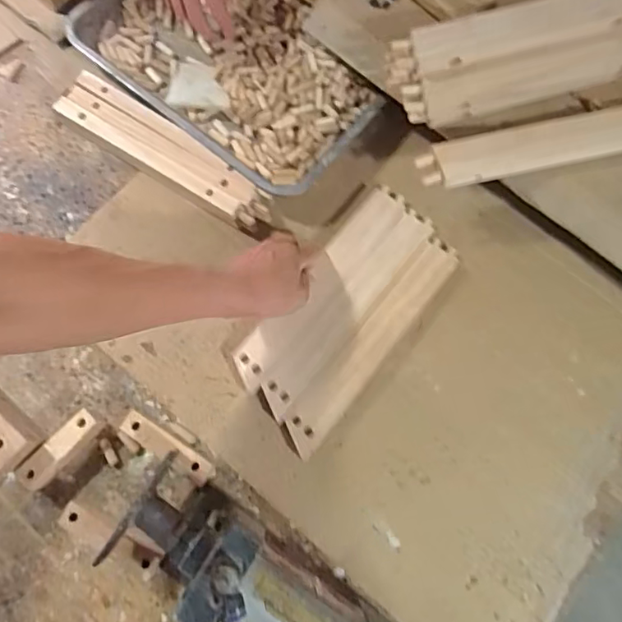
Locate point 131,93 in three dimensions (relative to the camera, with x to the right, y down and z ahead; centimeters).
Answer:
(-22.5, -27.2, 67.8)

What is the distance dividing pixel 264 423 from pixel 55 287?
0.989 ft

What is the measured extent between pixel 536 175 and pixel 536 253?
0.329 ft

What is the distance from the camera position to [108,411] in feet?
2.091

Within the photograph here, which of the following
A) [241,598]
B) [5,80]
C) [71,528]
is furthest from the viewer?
[5,80]

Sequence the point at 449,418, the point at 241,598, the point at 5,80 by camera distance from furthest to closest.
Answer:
1. the point at 5,80
2. the point at 449,418
3. the point at 241,598

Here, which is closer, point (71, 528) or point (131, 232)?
point (71, 528)

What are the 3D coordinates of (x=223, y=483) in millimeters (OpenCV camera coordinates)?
(-95, 185, 622)

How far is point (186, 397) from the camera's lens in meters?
0.638

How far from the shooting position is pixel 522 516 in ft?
2.060

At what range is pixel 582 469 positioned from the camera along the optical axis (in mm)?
636

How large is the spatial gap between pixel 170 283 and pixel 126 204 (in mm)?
268

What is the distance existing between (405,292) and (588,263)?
0.233m

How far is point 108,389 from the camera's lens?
644 mm

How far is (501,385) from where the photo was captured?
66.2cm

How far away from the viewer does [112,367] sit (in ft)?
2.127

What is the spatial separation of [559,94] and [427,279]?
10.28 inches

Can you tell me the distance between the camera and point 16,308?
0.380m

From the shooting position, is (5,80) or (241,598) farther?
(5,80)

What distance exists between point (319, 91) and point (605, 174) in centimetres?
35.3

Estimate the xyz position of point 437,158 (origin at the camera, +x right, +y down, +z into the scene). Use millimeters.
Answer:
(139, -168, 610)

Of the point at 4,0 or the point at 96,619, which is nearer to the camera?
the point at 96,619

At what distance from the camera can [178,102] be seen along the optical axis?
69.9 cm
